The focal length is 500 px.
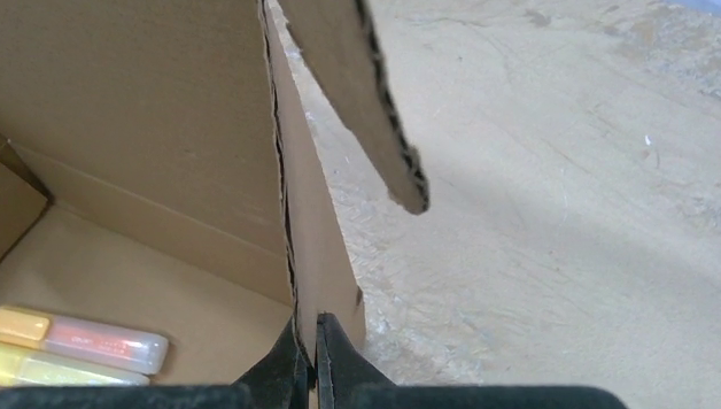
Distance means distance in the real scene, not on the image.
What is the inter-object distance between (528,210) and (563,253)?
3.5cm

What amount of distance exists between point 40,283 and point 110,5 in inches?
10.76

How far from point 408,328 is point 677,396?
0.482 feet

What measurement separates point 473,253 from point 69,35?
9.94 inches

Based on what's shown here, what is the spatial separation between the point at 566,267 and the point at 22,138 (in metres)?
0.32

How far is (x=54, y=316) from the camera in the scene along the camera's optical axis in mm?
296

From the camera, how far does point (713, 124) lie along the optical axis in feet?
1.20

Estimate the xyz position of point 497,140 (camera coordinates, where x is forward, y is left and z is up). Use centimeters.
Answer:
(36.4, -9.6, 4.5)

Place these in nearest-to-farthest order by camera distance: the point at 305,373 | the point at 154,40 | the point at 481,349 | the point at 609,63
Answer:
1. the point at 305,373
2. the point at 154,40
3. the point at 481,349
4. the point at 609,63

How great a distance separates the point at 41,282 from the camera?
0.32 meters

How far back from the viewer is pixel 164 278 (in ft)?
1.04

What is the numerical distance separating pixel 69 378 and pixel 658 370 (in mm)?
336

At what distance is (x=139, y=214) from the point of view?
0.895ft

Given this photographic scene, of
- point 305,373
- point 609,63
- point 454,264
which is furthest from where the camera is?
point 609,63

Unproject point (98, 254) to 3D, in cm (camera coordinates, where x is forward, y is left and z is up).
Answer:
(32.9, 18.1, -3.4)

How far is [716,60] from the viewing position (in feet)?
1.29

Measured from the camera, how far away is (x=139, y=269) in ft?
1.05

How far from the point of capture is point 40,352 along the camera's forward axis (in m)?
0.29

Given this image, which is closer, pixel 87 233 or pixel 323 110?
pixel 87 233

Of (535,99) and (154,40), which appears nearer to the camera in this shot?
(154,40)

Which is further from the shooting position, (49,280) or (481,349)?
(49,280)

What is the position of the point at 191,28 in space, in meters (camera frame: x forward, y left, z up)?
(0.113, 0.039, 0.041)

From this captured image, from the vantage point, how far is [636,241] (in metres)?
0.32
